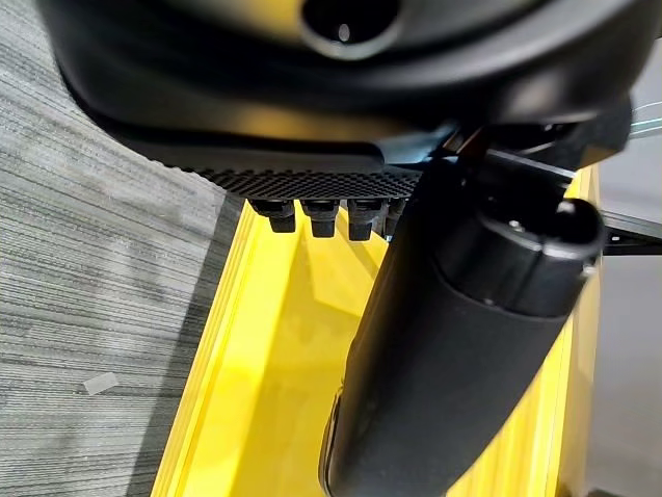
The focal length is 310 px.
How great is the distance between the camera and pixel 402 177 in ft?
0.267

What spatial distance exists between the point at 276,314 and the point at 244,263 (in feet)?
0.328

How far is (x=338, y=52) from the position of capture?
0.147 feet

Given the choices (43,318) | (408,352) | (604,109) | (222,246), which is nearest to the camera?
(604,109)

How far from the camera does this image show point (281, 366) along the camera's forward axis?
0.516m

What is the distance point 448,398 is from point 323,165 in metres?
0.060

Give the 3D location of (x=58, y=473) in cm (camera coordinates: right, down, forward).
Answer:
(-42.5, 35.0, 48.4)

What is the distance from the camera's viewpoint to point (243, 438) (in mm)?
467

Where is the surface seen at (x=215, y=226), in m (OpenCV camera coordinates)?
(-0.233, -0.043, 0.651)

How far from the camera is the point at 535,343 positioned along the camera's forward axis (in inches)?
2.41

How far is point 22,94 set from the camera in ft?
1.515

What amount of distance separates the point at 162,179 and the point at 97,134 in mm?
109

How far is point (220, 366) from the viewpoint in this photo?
44.9 centimetres

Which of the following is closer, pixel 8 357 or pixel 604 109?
pixel 604 109

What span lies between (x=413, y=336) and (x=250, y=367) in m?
0.464

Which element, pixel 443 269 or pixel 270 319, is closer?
pixel 443 269

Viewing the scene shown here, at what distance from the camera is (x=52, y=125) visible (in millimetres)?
486

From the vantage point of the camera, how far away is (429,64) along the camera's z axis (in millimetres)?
45

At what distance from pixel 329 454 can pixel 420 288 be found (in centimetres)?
7.6

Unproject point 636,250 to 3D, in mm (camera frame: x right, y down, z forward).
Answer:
(566, 3, 557)

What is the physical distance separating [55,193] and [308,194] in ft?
1.839

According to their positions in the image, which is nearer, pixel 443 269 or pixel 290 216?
pixel 443 269

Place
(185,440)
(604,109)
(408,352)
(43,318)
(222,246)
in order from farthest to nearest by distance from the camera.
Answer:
(222,246) → (43,318) → (185,440) → (408,352) → (604,109)
